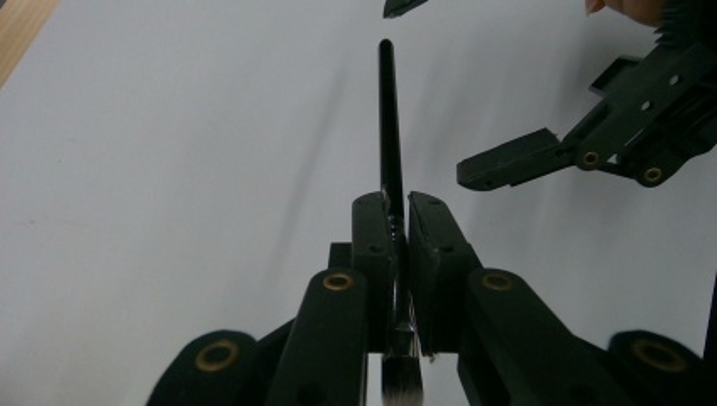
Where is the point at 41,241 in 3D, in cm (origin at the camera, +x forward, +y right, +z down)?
(25.2, -22.0, 2.7)

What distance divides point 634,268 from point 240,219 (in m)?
0.226

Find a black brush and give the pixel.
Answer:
(389, 127)

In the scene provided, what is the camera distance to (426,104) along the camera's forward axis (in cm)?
23.6

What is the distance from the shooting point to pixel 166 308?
22.5 cm

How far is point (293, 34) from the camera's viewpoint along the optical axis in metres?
0.268

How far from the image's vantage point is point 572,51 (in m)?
0.229

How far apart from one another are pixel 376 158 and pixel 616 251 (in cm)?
14.2

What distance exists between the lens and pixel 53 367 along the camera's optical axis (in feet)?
0.739

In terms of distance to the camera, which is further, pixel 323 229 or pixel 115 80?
pixel 115 80

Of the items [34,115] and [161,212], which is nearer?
[161,212]

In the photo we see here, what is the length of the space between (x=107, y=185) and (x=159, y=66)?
0.322ft

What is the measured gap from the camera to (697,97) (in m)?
0.128

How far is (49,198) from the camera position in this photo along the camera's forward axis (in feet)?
0.856

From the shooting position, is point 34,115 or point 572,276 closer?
point 572,276

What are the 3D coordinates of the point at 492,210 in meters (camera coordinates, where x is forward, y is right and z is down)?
(0.210, 0.078, 0.005)

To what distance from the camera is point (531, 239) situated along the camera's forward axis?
0.203 m

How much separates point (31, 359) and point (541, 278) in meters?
0.312
